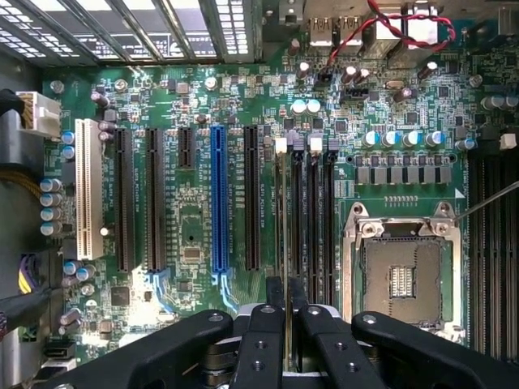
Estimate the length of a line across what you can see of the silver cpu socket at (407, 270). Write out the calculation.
Actual size: about 7.8 cm
Edge pixels: (342, 272), (461, 270)
Size in pixels = sqrt((461 - 342)^2 + (272 - 270)^2) = 119 px
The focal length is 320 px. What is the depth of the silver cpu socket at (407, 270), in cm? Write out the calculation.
Distance = focal length * actual size / size in pixels = 320 * 7.8 / 119 = 21.0 cm
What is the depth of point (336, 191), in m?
0.206
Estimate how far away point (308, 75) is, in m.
0.205
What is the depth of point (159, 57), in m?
0.199
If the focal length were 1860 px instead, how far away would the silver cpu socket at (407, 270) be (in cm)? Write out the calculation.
Distance = focal length * actual size / size in pixels = 1860 * 7.8 / 119 = 121.9 cm
